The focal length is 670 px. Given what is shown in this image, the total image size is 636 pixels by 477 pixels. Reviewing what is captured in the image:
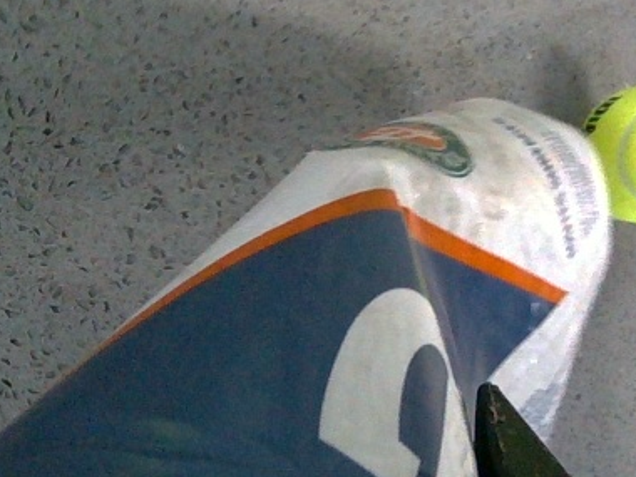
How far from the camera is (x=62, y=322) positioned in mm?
156

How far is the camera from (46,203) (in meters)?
0.16

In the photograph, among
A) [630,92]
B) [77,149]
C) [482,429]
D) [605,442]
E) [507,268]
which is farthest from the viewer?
[605,442]

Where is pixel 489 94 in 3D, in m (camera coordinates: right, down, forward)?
(0.075, -0.062, 0.288)

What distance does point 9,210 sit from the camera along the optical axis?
15.1cm

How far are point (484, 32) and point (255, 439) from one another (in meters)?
0.26

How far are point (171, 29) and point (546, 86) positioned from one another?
0.21 metres

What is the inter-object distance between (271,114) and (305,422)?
14.6cm

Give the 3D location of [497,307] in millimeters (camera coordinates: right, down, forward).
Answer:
(35, 13, 127)

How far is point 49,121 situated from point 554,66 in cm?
25.8

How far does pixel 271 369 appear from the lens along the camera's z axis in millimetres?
71

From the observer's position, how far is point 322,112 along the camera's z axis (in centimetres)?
21.7

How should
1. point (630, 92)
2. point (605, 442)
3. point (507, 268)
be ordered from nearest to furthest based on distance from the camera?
point (507, 268) → point (630, 92) → point (605, 442)

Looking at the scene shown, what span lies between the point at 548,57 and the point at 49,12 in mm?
245

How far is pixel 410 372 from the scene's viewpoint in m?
0.08

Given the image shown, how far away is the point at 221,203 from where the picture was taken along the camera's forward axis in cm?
18.8

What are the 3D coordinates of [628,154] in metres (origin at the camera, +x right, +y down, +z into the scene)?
(0.144, -0.039, 0.298)

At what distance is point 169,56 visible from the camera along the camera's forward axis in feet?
0.59

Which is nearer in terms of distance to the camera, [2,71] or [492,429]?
[492,429]

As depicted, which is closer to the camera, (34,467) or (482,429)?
(34,467)

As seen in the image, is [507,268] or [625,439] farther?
[625,439]

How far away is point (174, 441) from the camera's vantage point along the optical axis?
0.212 feet

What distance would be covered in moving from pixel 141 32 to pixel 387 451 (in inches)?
5.46
